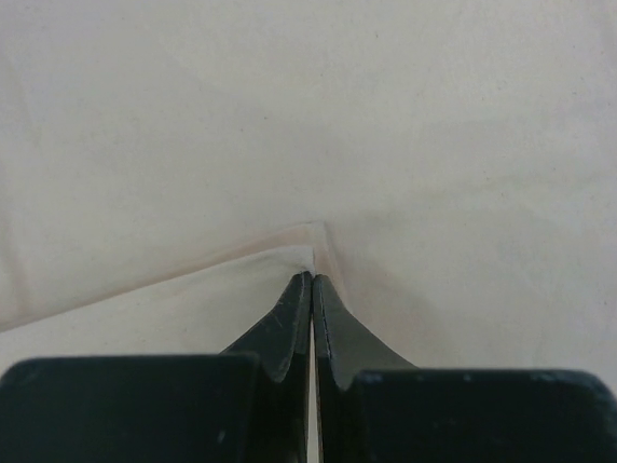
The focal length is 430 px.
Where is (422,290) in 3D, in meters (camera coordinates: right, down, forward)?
(0.051, 0.027, 0.191)

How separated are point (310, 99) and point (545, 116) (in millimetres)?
105

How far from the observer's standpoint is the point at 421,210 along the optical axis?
0.190 m

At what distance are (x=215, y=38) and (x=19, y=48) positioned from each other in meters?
0.093

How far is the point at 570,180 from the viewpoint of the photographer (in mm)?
187

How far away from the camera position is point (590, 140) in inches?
7.30

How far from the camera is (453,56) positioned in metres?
0.187

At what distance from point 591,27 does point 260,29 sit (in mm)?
147

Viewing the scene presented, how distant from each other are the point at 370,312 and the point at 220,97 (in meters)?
0.119

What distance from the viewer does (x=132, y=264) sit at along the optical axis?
7.78 inches

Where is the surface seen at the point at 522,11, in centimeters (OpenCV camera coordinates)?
(9.5, -9.7, 18.5)

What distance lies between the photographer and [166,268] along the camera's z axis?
0.196 meters

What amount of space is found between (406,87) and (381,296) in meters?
0.094

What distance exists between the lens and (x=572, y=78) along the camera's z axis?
0.606ft

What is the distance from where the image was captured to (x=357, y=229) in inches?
7.50

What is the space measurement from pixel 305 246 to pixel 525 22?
0.457 ft

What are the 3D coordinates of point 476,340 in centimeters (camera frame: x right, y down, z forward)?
(7.6, 5.0, 19.1)

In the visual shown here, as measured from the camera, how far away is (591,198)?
0.186 meters
